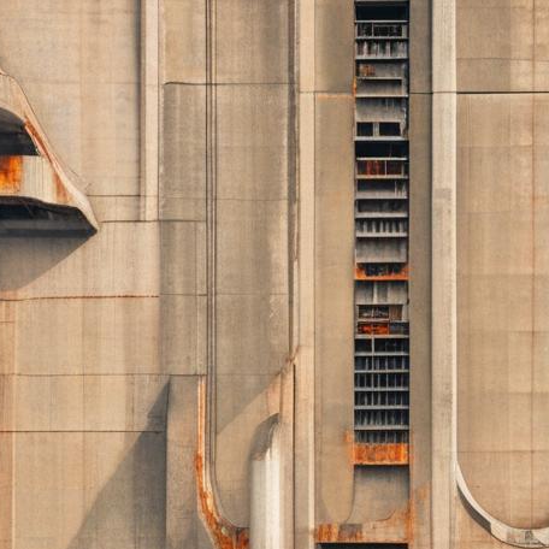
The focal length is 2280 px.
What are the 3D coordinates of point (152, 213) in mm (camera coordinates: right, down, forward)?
(-3295, -1639, 61472)

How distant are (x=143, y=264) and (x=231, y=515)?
7.15 meters

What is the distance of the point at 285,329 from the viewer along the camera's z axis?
2407 inches

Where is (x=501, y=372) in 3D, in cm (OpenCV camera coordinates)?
(614, 265, 6165)

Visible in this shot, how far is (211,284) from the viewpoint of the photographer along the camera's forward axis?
61348mm

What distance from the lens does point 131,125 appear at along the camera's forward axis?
61623mm

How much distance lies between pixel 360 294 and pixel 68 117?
30.4 feet

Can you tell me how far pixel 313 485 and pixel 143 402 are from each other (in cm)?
506

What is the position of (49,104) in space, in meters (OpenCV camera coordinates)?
(-6.07, -4.61, 61.63)

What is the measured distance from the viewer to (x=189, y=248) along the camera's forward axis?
201 ft

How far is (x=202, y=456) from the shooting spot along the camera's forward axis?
60267 mm

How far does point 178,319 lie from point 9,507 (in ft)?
22.2

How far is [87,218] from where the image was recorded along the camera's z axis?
2396 inches

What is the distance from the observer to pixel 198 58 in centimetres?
6174

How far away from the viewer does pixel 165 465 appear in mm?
60520

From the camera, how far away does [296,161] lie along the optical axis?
61.5 metres

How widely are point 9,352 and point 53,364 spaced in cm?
125

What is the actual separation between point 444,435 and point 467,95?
30.4 ft
